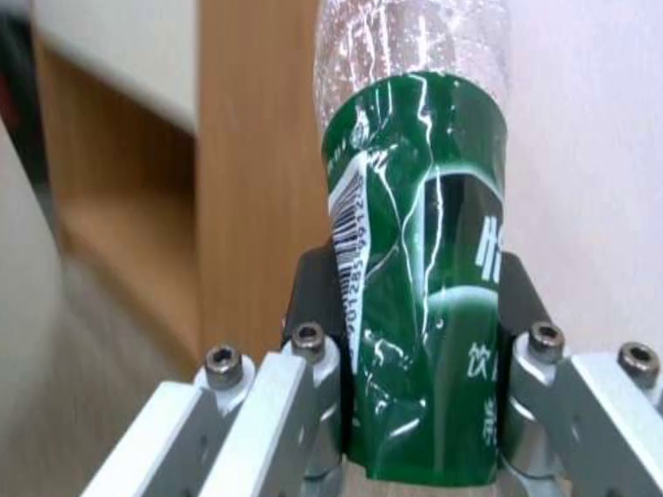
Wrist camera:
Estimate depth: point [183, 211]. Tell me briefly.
Along the camera's viewing axis, point [183, 211] is 81.0 centimetres out.

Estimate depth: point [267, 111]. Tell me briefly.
Along the camera's viewing axis, point [267, 111] is 47.4 centimetres out.

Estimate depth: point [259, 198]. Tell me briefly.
Along the camera's viewing axis, point [259, 198] is 50.1 centimetres out.

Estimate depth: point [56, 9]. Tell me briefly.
Along the camera's viewing axis, point [56, 9] is 55.2 centimetres out.

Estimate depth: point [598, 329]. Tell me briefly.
Along the camera's viewing axis, point [598, 329] is 51.9 centimetres out.

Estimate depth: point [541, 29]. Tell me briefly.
Along the camera's viewing axis, point [541, 29] is 50.4 centimetres out.

